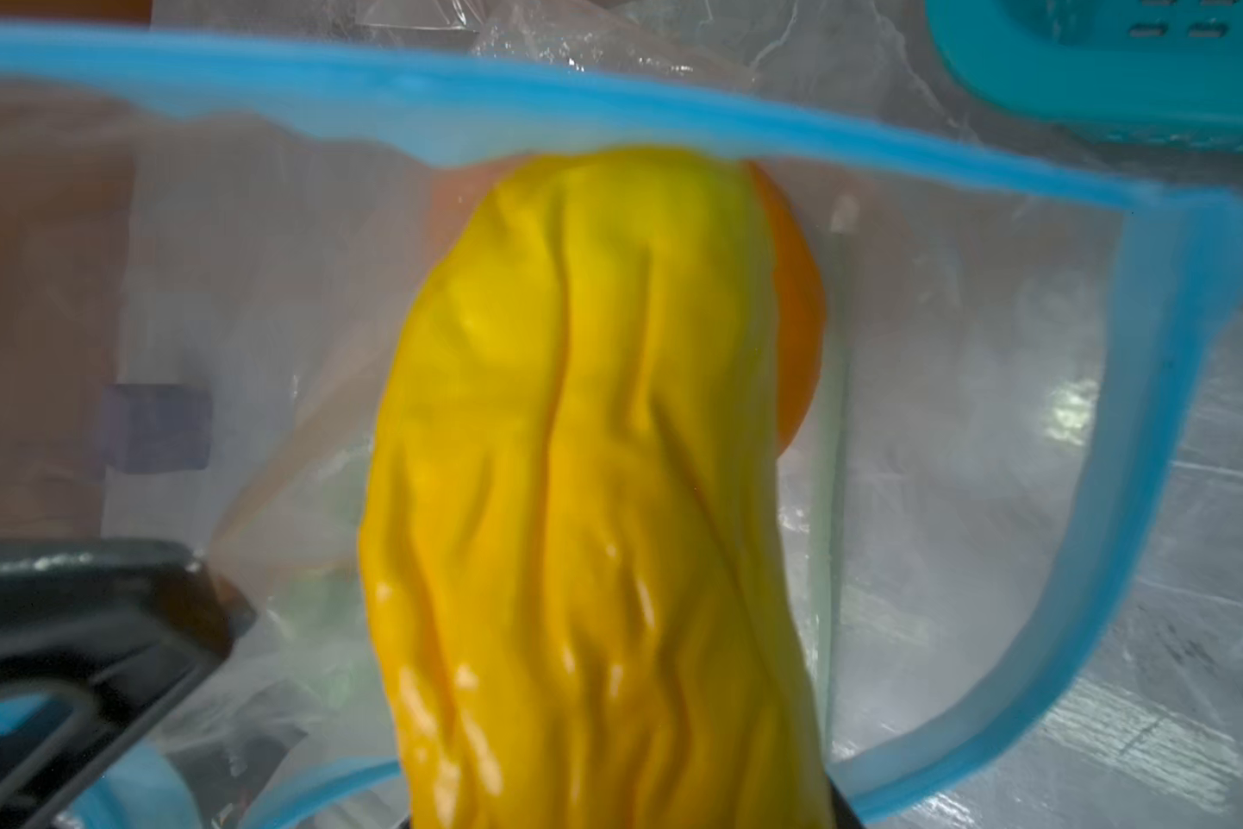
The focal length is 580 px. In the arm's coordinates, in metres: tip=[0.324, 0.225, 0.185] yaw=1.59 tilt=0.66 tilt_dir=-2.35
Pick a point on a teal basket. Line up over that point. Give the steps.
Teal basket: pixel (1235, 68)
Going straight down, the gripper lands at: (829, 565)
Offset right in the picture: about 0.091 m
Offset up in the picture: about 0.116 m
Picture right, in the arm's axes = (cos(yaw), sin(yaw)) = (cos(1.59), sin(1.59)) = (-0.019, 1.000)
Picture up, in the arm's axes = (-sin(yaw), cos(yaw)) = (-1.000, -0.019)
Move = offset right * picture right + offset up * picture up = 0.091 * (-0.019, 1.000) + 0.116 * (-1.000, -0.019) = (-0.118, 0.089) m
Goal = tip + move = (0.324, 0.225) + (-0.118, 0.089) = (0.206, 0.314) m
Distance to move = sqrt((-0.118)^2 + 0.089^2) = 0.148 m
Lined up before moving (within 0.02 m)? 0.148 >= 0.02, so no
